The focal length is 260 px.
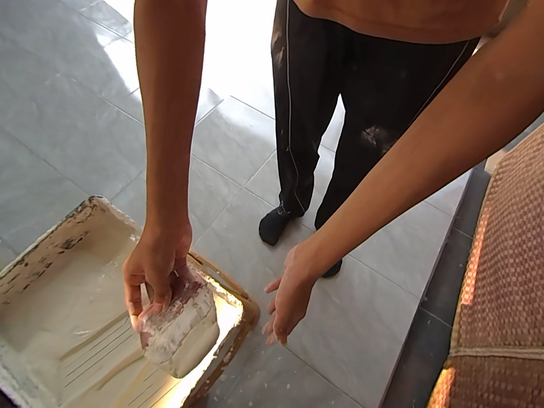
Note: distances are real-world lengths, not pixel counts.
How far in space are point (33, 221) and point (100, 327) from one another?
2.862ft

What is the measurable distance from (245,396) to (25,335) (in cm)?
59.8

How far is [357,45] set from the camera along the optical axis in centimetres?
44.2

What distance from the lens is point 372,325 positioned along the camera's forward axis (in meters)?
0.846

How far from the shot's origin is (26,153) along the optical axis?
1142 millimetres

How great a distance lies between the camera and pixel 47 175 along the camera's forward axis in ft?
3.626

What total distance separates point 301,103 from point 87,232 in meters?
0.527

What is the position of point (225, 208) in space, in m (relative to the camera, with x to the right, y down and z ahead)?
(-0.189, 0.018, 1.047)

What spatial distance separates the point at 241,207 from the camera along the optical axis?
105.6cm

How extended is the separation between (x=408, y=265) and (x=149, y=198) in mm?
951

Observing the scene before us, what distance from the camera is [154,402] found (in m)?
0.384

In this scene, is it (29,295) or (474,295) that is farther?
(474,295)

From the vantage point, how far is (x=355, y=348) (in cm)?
82.2

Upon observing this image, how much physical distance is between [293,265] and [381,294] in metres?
0.719

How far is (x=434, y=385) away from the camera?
80.9cm

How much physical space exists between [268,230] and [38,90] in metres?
1.276

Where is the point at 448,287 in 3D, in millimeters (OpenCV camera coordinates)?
(675, 319, 985)

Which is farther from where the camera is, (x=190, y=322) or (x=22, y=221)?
(x=22, y=221)

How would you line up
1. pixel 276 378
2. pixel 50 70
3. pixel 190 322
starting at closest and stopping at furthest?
pixel 190 322
pixel 276 378
pixel 50 70

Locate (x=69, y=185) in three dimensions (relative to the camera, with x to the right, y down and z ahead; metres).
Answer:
(-0.903, -0.081, 1.149)

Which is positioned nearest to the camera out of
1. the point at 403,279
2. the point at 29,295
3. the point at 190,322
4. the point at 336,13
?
the point at 190,322

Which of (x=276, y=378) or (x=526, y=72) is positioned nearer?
(x=526, y=72)

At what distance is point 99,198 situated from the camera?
47.0 centimetres
